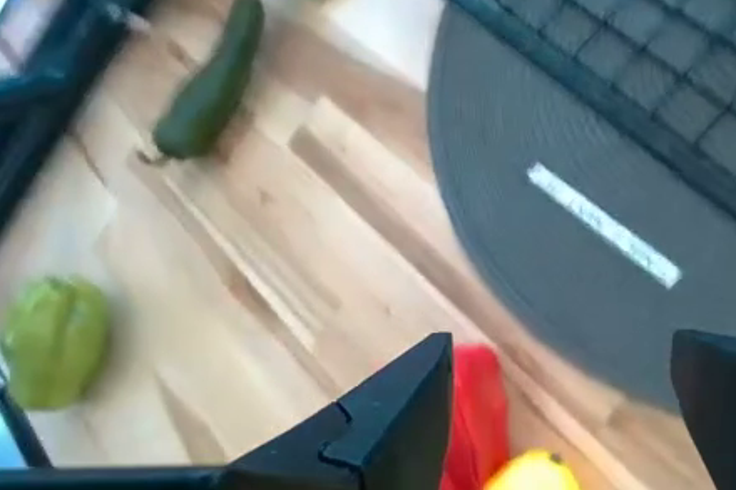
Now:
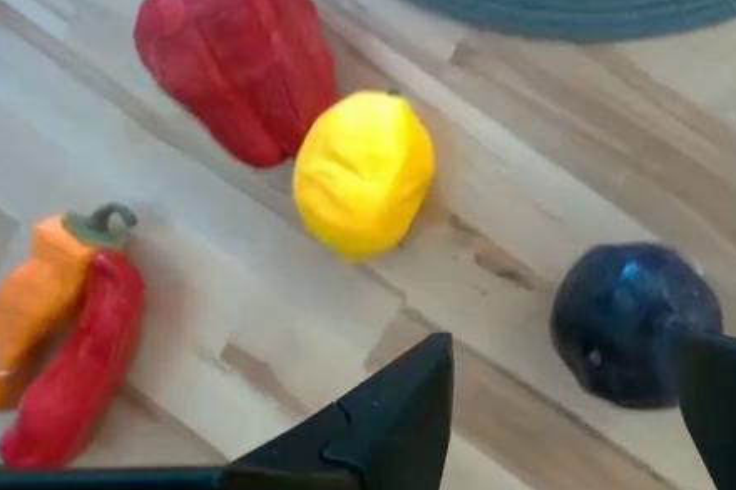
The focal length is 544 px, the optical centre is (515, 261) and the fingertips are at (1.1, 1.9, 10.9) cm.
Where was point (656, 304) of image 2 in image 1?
out of view
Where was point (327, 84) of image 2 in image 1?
[501, 434]
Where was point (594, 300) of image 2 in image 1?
out of view
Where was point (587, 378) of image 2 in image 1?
out of view
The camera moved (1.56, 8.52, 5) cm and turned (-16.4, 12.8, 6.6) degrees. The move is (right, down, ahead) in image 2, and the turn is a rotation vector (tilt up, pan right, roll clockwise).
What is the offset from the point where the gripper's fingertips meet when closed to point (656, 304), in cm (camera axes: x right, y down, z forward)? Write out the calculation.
In image 1: out of view, so can't triangulate
Depth by eye ≈ 18.5 cm
Right of the camera = (x - centre x) × depth / focal length = (656 - 515) × 18.5 / 544 = 4.8 cm
Down from the camera = (y - centre y) × depth / focal length = (304 - 261) × 18.5 / 544 = 1.5 cm
Offset = (right, down, depth) - fingertips = (4.8, 1.5, 18.5) - (1.1, 1.9, 10.9) = (3.7, -0.4, 7.6) cm
Between the fingers? no
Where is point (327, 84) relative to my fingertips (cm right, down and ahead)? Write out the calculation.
In image 1: (501, 434)
Lens distortion: small
Corrected for the turn = (501, 434) rotated by (16.4, -12.8, -6.6) degrees = (391, 282)
Shift in y = 282 - 84 = 198 px
Pixels from centre = 282 - 261 = 21 px
Depth = (focal length × move down - pixels from centre × move ahead) / shift = (544 × 8.52 - 21 × 5) / 198 = (4634.88 - 105) / 198 = 4529.88 / 198 = 22.9 cm
Right of the camera = (x - centre x) × depth / focal length = (327 - 515) × 22.9 / 544 = -7.9 cm
Down from the camera = (y - centre y) × depth / focal length = (84 - 261) × 22.9 / 544 = -7.5 cm
Offset = (right, down, depth) - fingertips = (-7.9, -7.5, 22.9) - (1.1, 1.9, 10.9) = (-9.0, -9.4, 12.0) cm
Between the fingers? no
